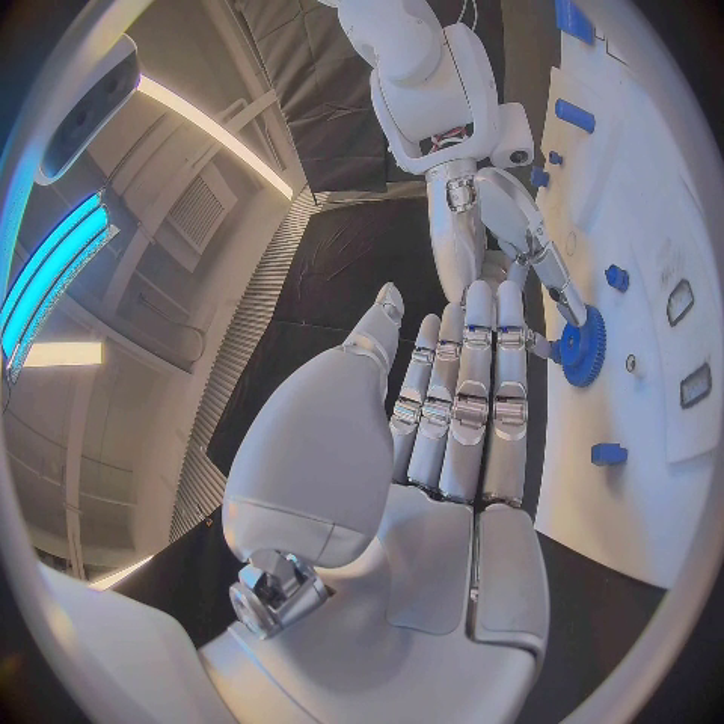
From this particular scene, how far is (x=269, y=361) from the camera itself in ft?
3.304

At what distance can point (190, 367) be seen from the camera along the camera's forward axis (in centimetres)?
131.5

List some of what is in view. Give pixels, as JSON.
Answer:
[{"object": "blue gear", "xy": [582, 344]}, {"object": "white task board", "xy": [634, 500]}]

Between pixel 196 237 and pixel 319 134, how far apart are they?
144.6 centimetres

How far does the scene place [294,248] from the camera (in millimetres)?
1361

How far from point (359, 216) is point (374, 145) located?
366 mm

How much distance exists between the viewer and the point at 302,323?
1.000m

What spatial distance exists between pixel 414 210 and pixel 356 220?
13.67 inches

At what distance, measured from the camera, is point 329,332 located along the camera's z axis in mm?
917

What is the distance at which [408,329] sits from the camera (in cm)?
77.2

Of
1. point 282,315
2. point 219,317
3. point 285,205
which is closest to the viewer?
point 282,315

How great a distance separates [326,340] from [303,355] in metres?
0.126

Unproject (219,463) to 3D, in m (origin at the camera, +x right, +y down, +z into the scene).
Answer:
(-0.750, 0.412, 0.847)

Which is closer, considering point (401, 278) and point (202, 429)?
point (401, 278)

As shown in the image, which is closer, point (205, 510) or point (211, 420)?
point (205, 510)

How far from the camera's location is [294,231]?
145.6 centimetres

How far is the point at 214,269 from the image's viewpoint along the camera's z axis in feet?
5.100

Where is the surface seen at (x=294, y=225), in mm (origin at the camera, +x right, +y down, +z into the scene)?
(-590, -917, 1503)
